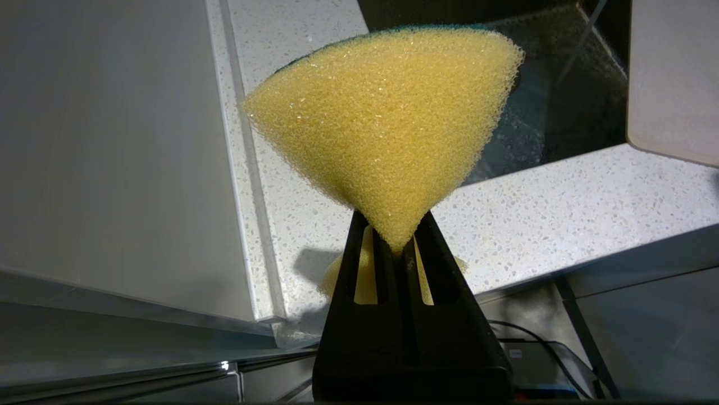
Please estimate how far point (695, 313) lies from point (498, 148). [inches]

Around 20.5 in

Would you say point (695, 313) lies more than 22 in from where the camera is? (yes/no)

Yes

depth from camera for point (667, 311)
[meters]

Around 0.758 m

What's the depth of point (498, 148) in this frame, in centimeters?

Around 60.6 cm

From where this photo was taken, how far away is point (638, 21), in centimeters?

Around 42.8 cm

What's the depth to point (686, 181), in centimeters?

Around 35.6 cm

